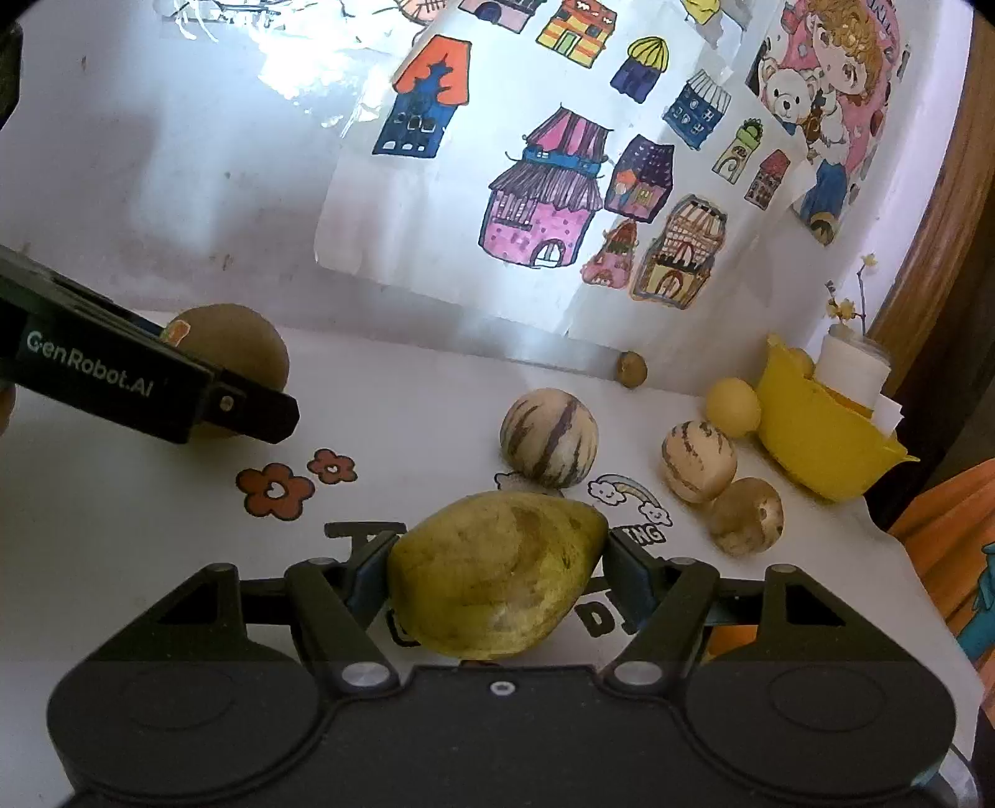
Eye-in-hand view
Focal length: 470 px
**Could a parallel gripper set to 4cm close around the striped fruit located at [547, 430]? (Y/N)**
N

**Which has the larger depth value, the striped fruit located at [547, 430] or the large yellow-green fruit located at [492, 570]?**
the striped fruit

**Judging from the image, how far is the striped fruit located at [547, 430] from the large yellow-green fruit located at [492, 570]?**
12.7cm

